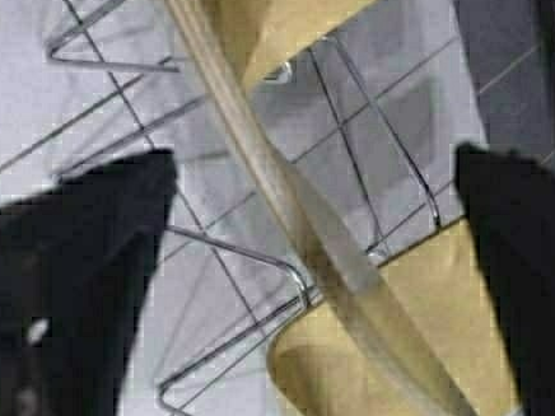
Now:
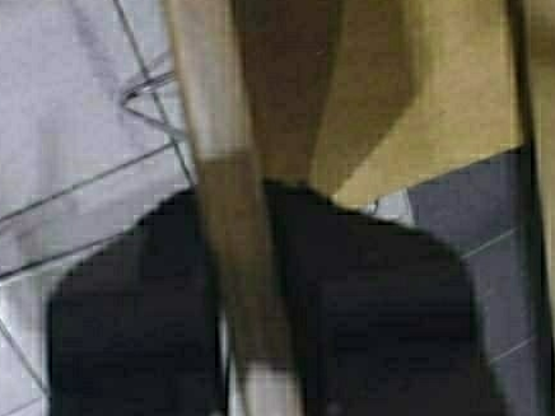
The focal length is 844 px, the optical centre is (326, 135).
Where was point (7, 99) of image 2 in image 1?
out of view
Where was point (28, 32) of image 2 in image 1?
out of view
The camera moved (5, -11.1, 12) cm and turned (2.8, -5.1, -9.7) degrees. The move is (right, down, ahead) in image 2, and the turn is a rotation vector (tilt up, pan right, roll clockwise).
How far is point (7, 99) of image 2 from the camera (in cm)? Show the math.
In image 1: out of view, so can't triangulate
Depth by eye ≈ 85.0 cm
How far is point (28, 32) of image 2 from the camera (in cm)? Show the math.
In image 1: out of view, so can't triangulate
Depth by eye ≈ 83.4 cm
